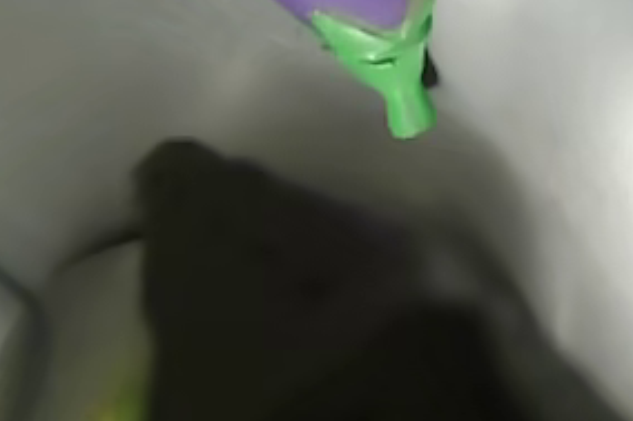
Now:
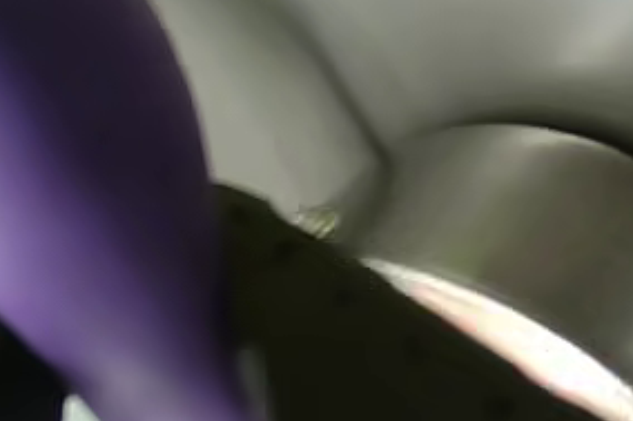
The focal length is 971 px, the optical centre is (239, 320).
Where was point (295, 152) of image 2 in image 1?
out of view
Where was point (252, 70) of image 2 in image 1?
out of view
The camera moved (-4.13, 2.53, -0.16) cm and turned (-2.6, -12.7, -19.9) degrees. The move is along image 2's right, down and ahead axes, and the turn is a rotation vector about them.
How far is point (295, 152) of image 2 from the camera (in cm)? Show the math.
Same point in image 1: out of view, so can't triangulate
Estimated depth ≈ 37.4 cm
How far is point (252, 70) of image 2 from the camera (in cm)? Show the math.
Same point in image 1: out of view, so can't triangulate
Estimated depth ≈ 35.8 cm
